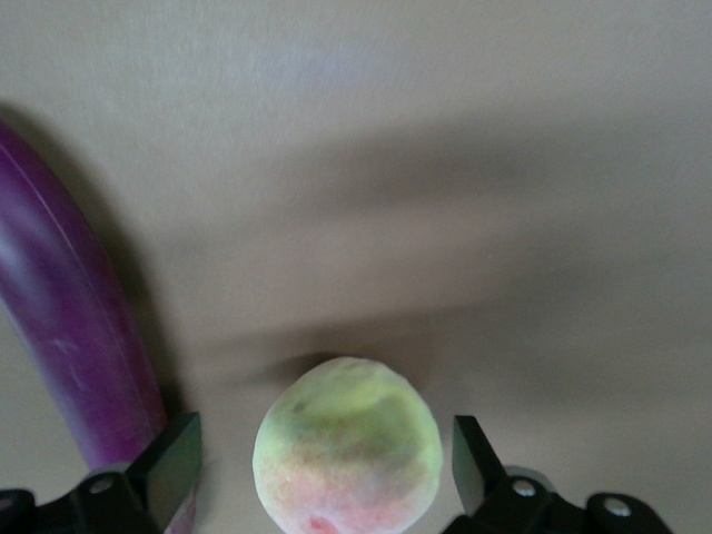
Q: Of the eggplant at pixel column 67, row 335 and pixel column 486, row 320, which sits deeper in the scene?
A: Pixel column 486, row 320
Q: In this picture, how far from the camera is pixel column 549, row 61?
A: About 166 mm
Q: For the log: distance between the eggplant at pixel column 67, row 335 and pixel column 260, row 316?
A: About 77 mm
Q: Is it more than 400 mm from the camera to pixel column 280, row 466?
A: No
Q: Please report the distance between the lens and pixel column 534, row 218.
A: About 186 mm
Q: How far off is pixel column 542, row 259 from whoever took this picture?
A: About 193 mm
